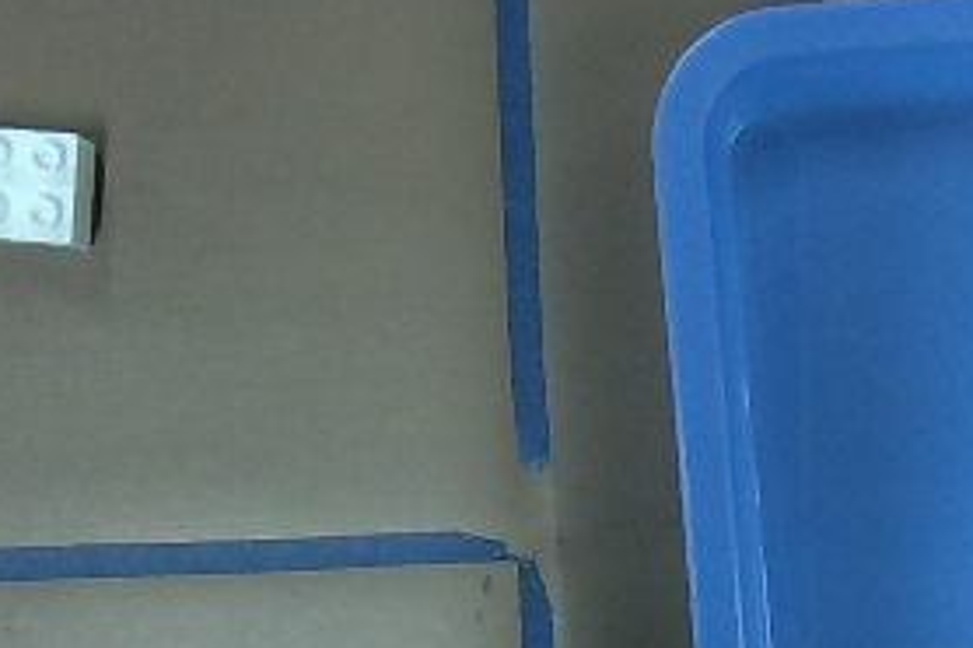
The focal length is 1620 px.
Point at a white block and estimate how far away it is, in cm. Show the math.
Location: (26, 180)
Edge pixels: (26, 244), (32, 132)
Size in pixels = sqrt((32 - 26)^2 + (244 - 132)^2) = 112 px
True size ≈ 3.2 cm
Distance = focal length * true size / size in pixels = 1620 * 3.2 / 112 = 46.3 cm
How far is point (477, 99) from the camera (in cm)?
48.3
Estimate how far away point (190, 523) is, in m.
0.49
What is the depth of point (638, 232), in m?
0.49
